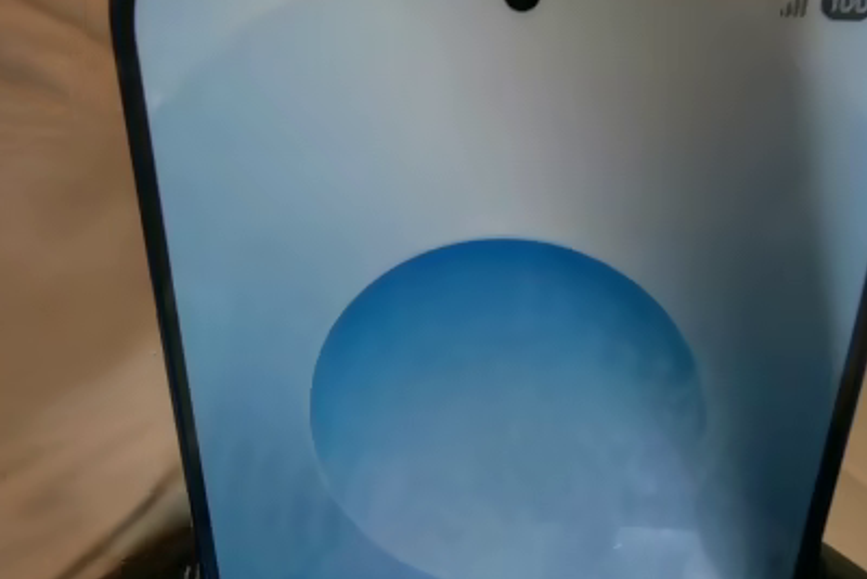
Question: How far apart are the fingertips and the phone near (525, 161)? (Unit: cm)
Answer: The gap is 5.7 cm.

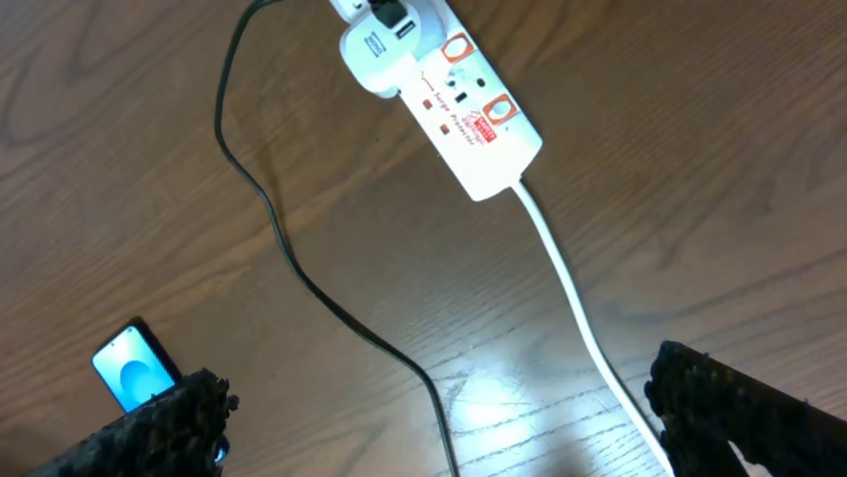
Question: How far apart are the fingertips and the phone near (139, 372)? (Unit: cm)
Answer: The gap is 43.1 cm.

